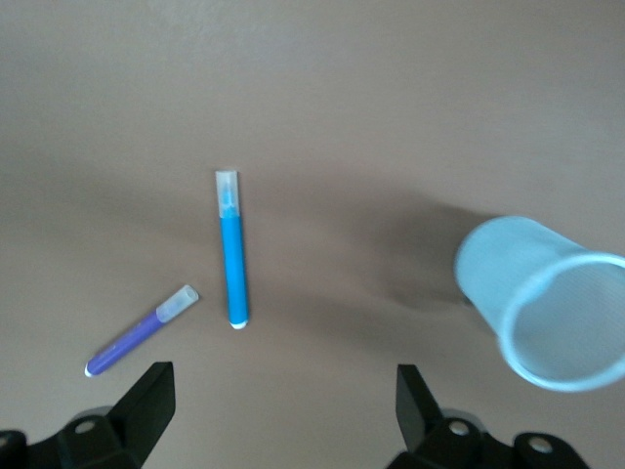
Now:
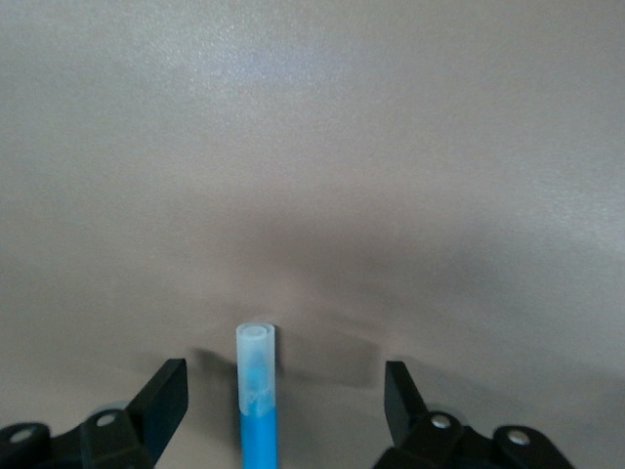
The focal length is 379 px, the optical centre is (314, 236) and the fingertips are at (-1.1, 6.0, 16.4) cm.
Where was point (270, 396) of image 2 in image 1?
[236, 208]
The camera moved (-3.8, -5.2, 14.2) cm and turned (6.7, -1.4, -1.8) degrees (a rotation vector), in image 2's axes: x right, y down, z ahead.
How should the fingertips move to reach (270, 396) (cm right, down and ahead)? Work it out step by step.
In image 1: (236, 208)
Lens distortion: small
Without the rotation = (236, 208) rotated by (-6.7, 1.4, 1.8) degrees = (246, 250)
Parallax in y = 250 - 396 = -146 px
Pixels from centre = 250 - 236 = 14 px
Depth = (focal length * move down - pixels from centre * move ahead) / parallax = (379 * (-5.2) - 14 * 14.2) / (-146) = (-1970.8 - 198.8) / (-146) = -2169.6 / (-146) = 14.9 cm
Right of the camera = (x - centre x) * depth / focal length = (270 - 314) * 14.9 / 379 = -1.7 cm
Down from the camera = (y - centre y) * depth / focal length = (396 - 236) * 14.9 / 379 = 6.3 cm
From the fingertips = (right, down, depth) - fingertips = (-1.7, 6.3, 14.9) - (-1.1, 6.0, 16.4) = (-0.6, 0.3, -1.5) cm
Between the fingers? yes
